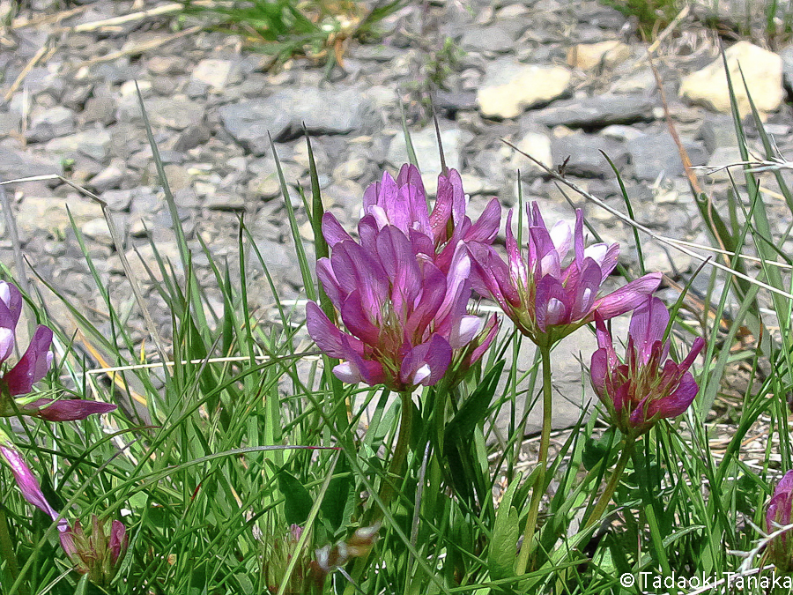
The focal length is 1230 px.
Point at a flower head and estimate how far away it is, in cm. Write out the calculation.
Location: (401, 287)
Opposite edges: (389, 386), (417, 169)
Apparent size = √((417 − 389)² + (386 − 169)²) = 219 px
True size ≈ 3.4 cm
Distance from the camera = focal length × true size ÷ apparent size = 1230 × 3.4 ÷ 219 = 19.1 cm
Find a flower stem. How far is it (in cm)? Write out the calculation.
Location: (540, 464)
Opposite edges: (522, 573), (549, 344)
Apparent size = √((549 − 522)² + (573 − 344)²) = 231 px
True size ≈ 4.0 cm
Distance from the camera = focal length × true size ÷ apparent size = 1230 × 4.0 ÷ 231 = 21.3 cm
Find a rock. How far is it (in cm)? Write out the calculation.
Location: (294, 115)
Opposite edges: (224, 125), (372, 107)
Apparent size = √((372 − 224)² + (125 − 107)²) = 149 px
True size ≈ 6.9 cm
Distance from the camera = focal length × true size ÷ apparent size = 1230 × 6.9 ÷ 149 = 57.0 cm
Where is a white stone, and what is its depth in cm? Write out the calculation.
Location: (753, 73)
Opposite edges: (680, 90), (781, 73)
Apparent size = √((781 − 680)² + (90 − 73)²) = 102 px
True size ≈ 4.6 cm
Distance from the camera = focal length × true size ÷ apparent size = 1230 × 4.6 ÷ 102 = 55.5 cm
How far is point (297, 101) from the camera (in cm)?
57.4
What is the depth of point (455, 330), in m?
0.193
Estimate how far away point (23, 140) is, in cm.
56.3
